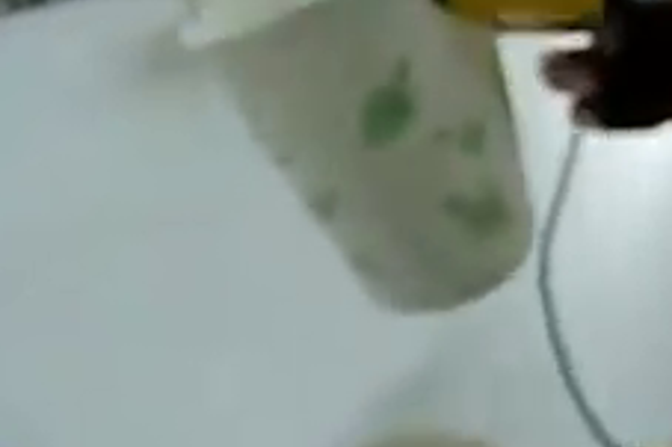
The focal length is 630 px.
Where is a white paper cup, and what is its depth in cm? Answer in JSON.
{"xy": [371, 93], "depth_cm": 12.1}
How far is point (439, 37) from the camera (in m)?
0.123
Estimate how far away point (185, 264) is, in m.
0.475
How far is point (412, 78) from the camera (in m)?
0.123
